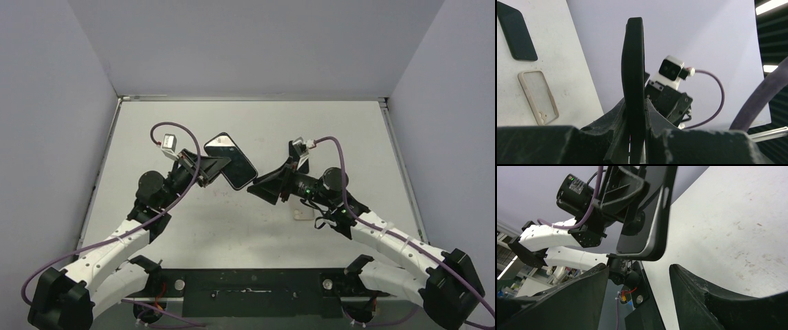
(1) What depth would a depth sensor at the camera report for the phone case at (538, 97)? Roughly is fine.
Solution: 40 cm
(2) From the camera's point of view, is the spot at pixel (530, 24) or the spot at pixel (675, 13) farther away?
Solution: the spot at pixel (675, 13)
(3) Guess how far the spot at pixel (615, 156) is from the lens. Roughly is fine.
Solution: 7 cm
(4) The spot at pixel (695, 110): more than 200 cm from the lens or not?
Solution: nope
